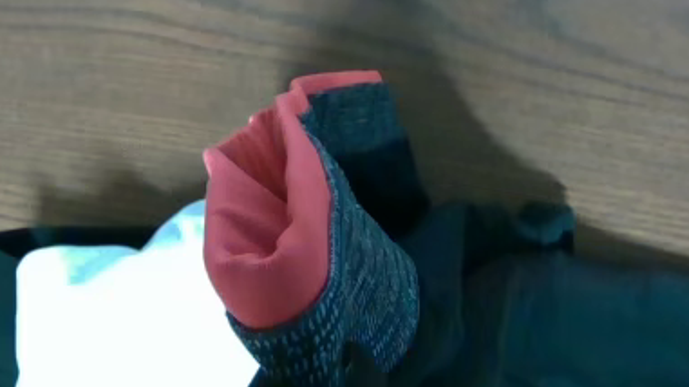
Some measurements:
range to the point at 632,134: 38.3 cm
the point at 646,203 distance from lens: 38.0 cm
viewer distance to the point at 686,239: 37.7 cm
the point at 226,161 z distance from camera: 9.6 cm
range to the point at 387,11: 39.7 cm
